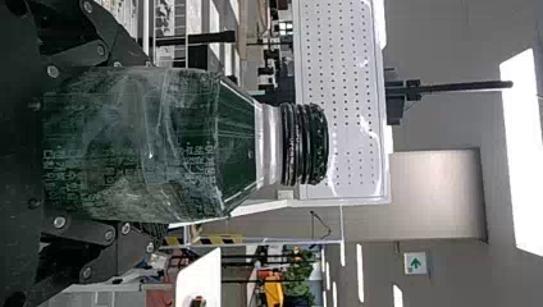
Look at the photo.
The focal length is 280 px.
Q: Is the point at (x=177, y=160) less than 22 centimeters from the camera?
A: Yes.
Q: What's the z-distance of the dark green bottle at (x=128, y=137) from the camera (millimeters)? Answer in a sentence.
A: The dark green bottle at (x=128, y=137) is at a depth of 91 millimeters.
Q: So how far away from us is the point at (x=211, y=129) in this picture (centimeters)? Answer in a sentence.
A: The point at (x=211, y=129) has a depth from the camera of 9 centimeters.
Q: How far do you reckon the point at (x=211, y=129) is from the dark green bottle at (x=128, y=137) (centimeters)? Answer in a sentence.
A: The 3D distance between the point at (x=211, y=129) and the dark green bottle at (x=128, y=137) comes to 3 centimeters.
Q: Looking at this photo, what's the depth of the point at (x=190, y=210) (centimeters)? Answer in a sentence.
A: The distance between the lens and the point at (x=190, y=210) is 10 centimeters.
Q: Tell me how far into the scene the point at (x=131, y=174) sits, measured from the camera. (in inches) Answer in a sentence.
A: Relative to the camera, the point at (x=131, y=174) sits at a depth of 4 inches.
